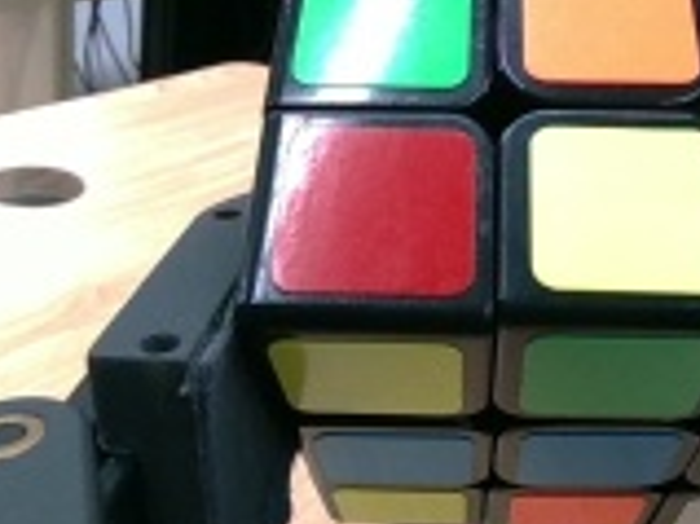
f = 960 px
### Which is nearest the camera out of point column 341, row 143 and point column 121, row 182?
Point column 341, row 143

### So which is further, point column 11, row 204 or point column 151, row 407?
Point column 11, row 204

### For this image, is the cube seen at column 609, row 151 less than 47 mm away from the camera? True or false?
False

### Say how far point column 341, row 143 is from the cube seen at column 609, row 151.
23 mm

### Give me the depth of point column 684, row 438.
91 mm

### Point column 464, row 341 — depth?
76 mm

